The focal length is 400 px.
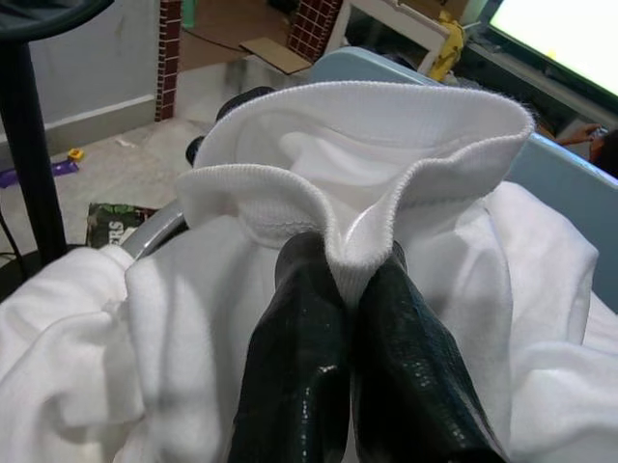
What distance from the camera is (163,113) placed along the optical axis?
45.72 inches

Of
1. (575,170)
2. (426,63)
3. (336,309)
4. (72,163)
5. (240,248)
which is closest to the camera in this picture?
(336,309)

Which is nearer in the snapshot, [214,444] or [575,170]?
[214,444]

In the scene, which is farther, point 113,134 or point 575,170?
point 113,134

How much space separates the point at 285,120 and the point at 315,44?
180.2 centimetres

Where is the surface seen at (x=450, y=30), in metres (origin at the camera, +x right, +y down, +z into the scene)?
(0.520, -0.753, 1.451)

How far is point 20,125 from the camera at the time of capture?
42.1cm

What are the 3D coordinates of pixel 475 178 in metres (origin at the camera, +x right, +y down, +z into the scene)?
(0.040, -0.013, 0.095)

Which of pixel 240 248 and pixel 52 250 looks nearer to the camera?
pixel 240 248

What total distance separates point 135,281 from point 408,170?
0.08m

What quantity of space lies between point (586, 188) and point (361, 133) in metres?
0.29

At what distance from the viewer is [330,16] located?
5.381 feet

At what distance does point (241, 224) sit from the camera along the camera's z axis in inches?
4.37

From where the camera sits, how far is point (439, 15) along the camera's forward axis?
1.52 m

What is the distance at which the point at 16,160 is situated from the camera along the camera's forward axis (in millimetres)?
447

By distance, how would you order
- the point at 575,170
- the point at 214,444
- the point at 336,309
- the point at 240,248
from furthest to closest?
the point at 575,170 → the point at 240,248 → the point at 214,444 → the point at 336,309

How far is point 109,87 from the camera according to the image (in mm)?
987

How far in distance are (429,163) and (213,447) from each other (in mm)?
77

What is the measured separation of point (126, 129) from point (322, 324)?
46.87 inches

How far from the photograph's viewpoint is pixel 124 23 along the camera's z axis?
3.032ft

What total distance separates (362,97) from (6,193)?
40.49 inches

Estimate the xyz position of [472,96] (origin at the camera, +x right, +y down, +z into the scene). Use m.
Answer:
(0.041, -0.035, 0.100)

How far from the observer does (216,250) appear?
11.3 centimetres
